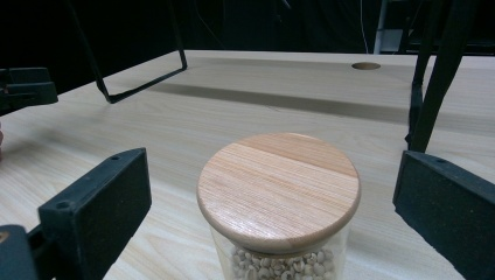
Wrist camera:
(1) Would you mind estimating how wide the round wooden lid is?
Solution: 62 mm
